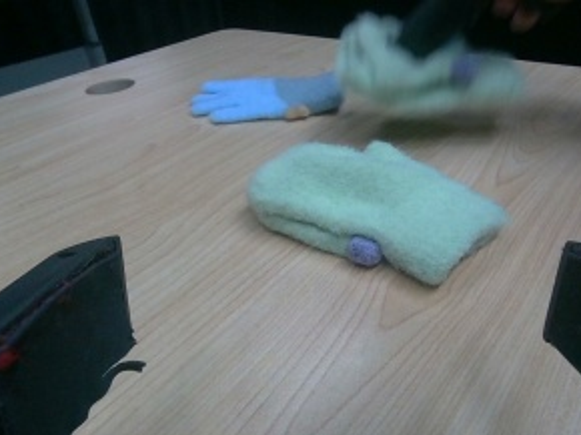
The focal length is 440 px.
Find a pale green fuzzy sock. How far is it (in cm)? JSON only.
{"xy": [415, 85], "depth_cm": 25.9}
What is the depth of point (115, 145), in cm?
32.4
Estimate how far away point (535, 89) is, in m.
0.360
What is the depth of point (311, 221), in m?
0.204
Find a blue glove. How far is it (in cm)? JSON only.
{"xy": [263, 97], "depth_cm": 35.6}
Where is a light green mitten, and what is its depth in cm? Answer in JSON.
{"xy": [365, 205], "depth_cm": 20.1}
